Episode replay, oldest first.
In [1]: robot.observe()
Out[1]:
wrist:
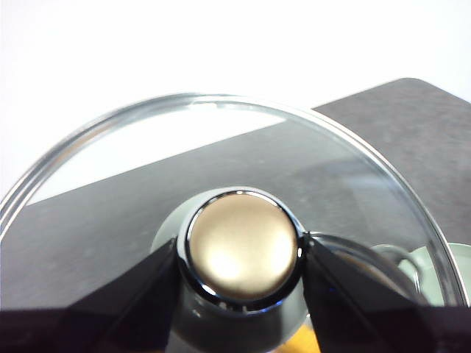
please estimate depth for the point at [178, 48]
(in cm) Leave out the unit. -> 68.8
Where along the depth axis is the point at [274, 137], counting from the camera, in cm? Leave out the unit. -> 85.3
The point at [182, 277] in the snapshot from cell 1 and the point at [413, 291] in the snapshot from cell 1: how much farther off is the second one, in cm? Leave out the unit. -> 7.0
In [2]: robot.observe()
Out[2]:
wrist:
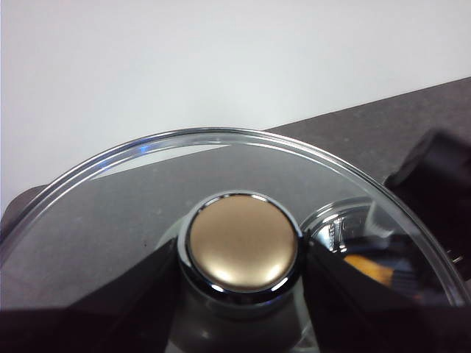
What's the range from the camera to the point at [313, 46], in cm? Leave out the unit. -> 79.9
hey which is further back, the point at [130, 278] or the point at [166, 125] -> point at [166, 125]
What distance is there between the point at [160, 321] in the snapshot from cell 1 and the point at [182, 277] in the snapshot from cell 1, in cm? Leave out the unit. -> 1.8
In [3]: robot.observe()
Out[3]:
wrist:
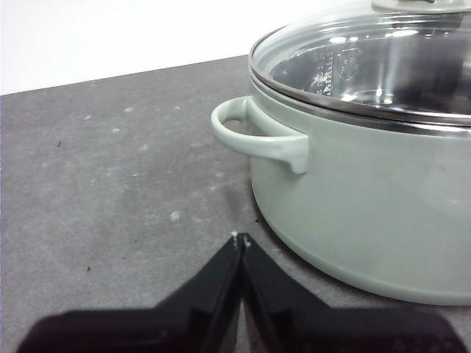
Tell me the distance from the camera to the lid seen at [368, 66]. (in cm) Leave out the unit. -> 32.9
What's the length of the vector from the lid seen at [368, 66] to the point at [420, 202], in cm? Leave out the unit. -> 20.8
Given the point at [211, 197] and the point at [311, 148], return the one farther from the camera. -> point at [211, 197]
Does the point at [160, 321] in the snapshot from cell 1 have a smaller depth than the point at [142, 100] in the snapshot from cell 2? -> yes
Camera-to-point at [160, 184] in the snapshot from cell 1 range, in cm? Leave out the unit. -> 74.8
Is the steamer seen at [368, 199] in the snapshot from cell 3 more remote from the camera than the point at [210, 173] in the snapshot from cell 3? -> no
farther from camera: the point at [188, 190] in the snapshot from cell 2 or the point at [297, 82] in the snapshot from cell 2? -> point at [297, 82] in the snapshot from cell 2
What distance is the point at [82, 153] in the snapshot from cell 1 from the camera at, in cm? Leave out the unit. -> 72.0
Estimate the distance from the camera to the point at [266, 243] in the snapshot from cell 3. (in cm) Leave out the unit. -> 28.5
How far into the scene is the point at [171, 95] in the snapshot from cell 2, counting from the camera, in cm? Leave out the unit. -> 79.0
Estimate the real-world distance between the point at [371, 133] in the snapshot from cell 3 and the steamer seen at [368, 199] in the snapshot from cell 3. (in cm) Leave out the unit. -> 3.9
